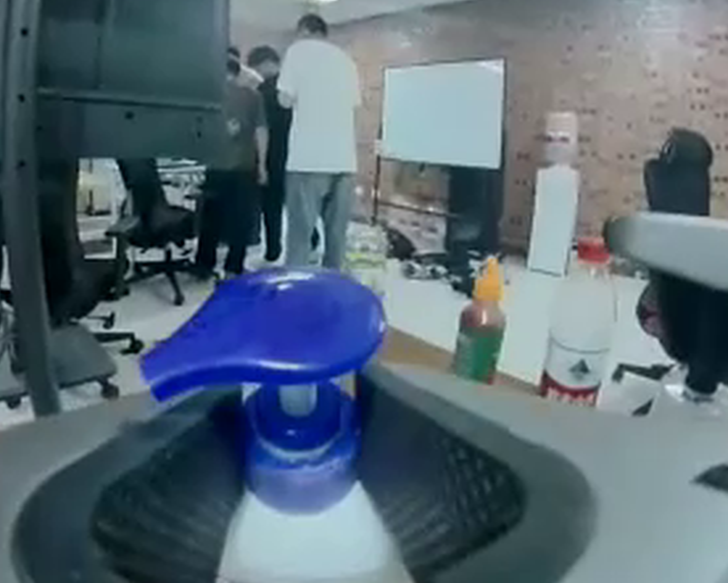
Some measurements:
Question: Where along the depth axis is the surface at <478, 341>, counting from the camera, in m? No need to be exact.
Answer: About 0.52 m from the camera.

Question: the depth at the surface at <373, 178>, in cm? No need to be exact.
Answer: Close to 473 cm.

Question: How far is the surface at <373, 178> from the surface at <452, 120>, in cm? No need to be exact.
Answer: I'd say 149 cm.

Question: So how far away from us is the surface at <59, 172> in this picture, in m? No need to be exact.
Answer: Maybe 1.09 m.

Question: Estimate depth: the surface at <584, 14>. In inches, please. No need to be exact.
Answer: Estimated at 122 in.

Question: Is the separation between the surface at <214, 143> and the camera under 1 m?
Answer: Yes

